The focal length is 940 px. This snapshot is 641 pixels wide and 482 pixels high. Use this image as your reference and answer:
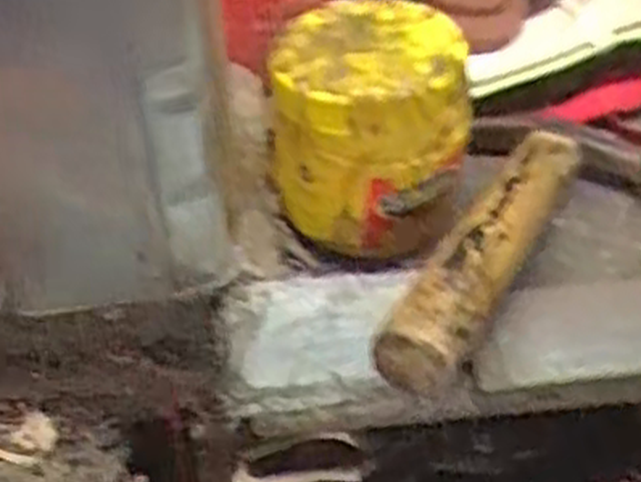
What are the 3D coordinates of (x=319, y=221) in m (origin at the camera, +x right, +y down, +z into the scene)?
(0.000, -0.010, 0.469)

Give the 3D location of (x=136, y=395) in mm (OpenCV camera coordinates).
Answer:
(-94, 79, 485)

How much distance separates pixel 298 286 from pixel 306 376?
0.141ft

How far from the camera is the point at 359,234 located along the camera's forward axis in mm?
472

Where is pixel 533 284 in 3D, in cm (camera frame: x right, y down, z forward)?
(10.8, 2.2, 47.2)

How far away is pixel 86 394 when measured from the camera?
48.0 cm

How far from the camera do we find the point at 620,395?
441 mm

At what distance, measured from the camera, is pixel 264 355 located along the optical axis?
0.428 meters

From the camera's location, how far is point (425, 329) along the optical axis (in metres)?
0.374

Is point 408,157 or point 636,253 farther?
point 636,253

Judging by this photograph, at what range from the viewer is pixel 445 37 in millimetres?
443

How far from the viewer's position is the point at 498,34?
56.2 centimetres

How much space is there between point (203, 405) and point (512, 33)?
28.7 cm

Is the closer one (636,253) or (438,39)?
(438,39)

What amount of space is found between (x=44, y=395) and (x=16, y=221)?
90 millimetres

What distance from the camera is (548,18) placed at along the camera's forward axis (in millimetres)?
581

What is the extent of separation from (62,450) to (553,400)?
0.237 metres

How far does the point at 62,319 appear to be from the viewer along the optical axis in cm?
44.2

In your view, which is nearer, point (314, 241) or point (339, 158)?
point (339, 158)

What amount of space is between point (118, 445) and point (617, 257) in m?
0.277

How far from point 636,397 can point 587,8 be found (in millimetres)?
244
